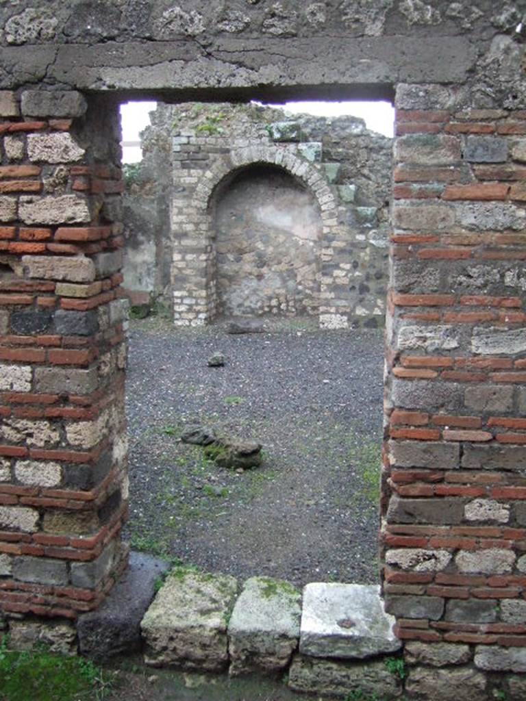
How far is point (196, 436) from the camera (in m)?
6.590
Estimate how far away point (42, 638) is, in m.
3.609
